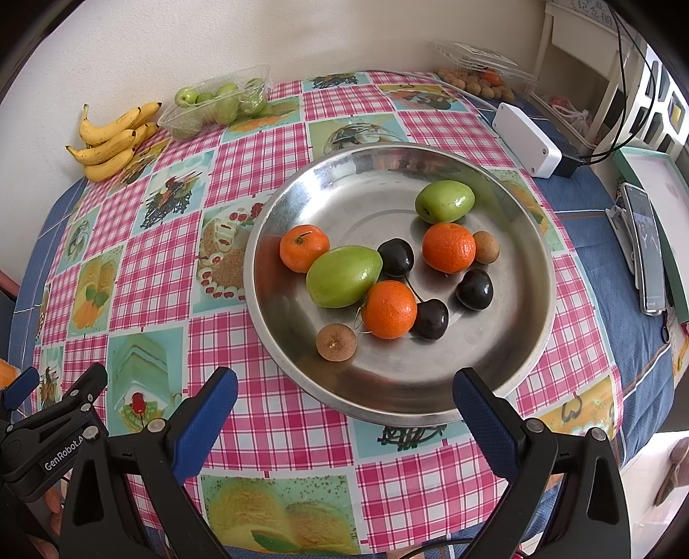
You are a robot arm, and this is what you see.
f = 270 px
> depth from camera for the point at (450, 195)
18.8 cm
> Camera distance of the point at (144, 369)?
18.2 cm
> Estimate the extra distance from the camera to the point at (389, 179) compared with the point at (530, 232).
5.8 cm
